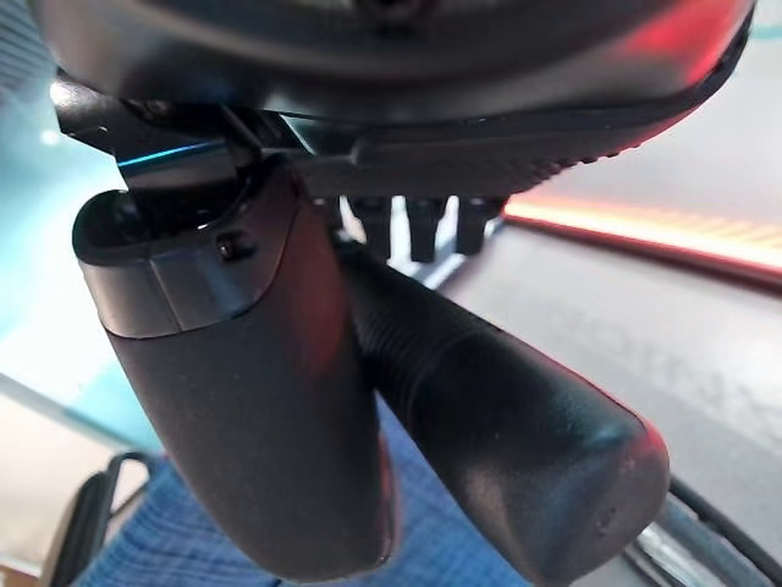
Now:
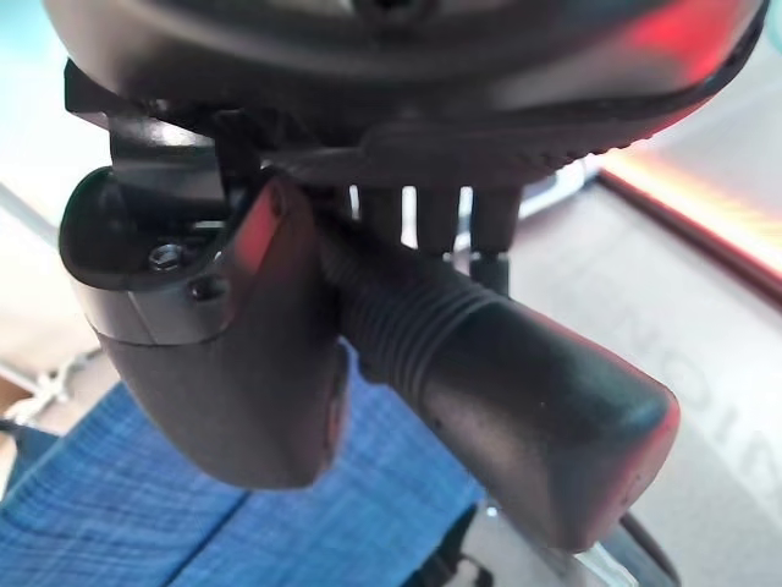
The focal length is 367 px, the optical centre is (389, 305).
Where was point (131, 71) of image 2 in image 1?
on the gripper
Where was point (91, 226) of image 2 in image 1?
on the gripper
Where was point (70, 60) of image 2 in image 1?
on the gripper
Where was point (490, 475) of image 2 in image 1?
on the gripper
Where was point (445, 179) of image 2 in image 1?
on the gripper
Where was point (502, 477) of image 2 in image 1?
on the gripper
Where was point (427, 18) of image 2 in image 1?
on the gripper
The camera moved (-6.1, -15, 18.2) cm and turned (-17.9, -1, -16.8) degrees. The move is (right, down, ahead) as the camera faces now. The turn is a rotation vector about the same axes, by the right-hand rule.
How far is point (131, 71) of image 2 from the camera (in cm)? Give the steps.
Same point in image 1: it moves with the camera, so can't triangulate
Depth by eye ≈ 4.6 cm
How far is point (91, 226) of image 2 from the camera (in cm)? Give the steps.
Same point in image 1: it moves with the camera, so can't triangulate
Depth by eye ≈ 5.7 cm
